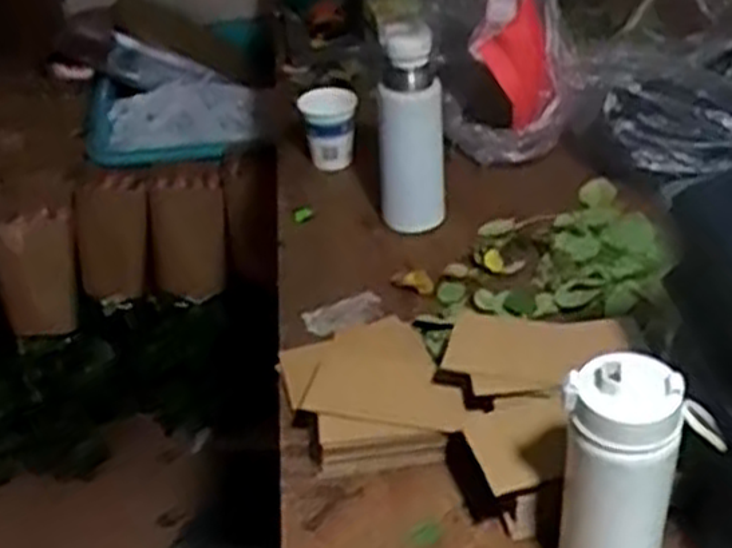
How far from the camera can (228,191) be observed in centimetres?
182.3

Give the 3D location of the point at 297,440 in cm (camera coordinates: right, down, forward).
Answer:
(-6.1, 14.9, 86.9)

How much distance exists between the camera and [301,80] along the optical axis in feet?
5.260

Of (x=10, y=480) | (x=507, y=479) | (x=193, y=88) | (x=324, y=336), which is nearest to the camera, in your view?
(x=507, y=479)

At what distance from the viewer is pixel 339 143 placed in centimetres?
125.7

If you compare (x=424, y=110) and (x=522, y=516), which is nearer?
(x=522, y=516)

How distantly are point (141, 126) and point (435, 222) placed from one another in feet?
3.940

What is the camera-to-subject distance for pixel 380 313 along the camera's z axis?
1034 millimetres

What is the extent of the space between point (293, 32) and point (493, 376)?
0.959 meters

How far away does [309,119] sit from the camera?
1.224 m

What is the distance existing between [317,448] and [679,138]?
24.53 inches

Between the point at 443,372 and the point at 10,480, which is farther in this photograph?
the point at 10,480

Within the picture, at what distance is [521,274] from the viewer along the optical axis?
1045 mm

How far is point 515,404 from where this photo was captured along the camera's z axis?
0.802 meters

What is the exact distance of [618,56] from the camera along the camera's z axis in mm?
1182

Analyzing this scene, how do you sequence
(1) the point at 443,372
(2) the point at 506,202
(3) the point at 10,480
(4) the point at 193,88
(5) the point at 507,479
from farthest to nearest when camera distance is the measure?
1. (4) the point at 193,88
2. (3) the point at 10,480
3. (2) the point at 506,202
4. (1) the point at 443,372
5. (5) the point at 507,479

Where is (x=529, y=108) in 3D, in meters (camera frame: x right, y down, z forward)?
(0.203, -0.206, 1.206)

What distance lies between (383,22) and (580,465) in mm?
1042

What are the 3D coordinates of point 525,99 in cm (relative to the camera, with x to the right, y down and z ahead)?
(19.8, -21.7, 120.7)

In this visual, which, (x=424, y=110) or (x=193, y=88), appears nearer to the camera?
(x=424, y=110)

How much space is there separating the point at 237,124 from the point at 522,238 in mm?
1378

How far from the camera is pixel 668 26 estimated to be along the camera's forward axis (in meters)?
1.339

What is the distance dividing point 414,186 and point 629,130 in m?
0.285
